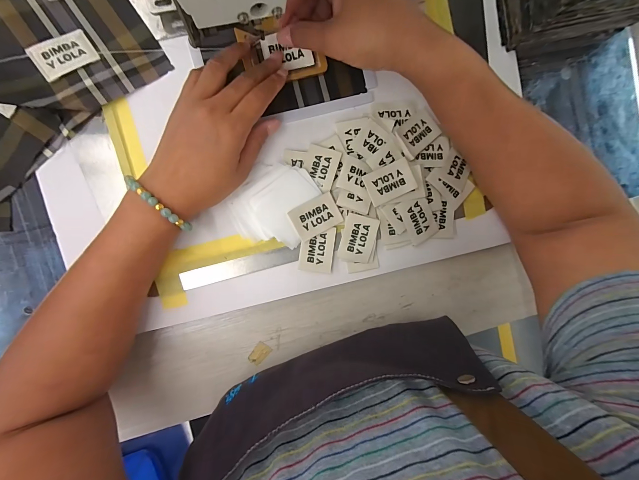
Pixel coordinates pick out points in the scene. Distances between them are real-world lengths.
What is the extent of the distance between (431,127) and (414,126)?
19 millimetres

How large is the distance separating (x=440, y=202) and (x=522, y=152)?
3.29 inches

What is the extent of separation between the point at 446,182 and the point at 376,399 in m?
0.221

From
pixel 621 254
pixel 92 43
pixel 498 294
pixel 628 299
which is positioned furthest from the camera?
pixel 498 294

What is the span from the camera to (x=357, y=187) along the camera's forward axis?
0.280 meters

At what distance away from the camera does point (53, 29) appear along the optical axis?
10.03 inches

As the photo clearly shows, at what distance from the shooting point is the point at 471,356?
0.219 metres

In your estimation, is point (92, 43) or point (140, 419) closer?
point (92, 43)

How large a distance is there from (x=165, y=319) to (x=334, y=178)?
22.6 centimetres

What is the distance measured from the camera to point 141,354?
0.292m

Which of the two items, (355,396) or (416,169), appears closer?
(355,396)

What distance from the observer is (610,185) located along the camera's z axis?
0.238 m

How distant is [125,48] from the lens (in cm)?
26.1

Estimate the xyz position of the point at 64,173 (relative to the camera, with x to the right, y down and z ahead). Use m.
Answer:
(-0.245, -0.064, 0.265)

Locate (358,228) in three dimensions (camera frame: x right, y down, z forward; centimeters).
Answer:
(4.1, -1.2, 28.9)

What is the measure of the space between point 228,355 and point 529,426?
27.4cm

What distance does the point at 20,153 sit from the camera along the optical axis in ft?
0.834

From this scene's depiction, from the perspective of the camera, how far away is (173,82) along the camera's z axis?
10.67 inches

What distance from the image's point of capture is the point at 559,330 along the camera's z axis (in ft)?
0.732

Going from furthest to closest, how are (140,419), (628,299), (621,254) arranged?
(140,419)
(621,254)
(628,299)

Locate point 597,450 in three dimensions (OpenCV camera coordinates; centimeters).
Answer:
(15.6, 11.8, 15.5)

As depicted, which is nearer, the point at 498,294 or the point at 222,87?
the point at 222,87

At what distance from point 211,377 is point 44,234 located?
0.723ft
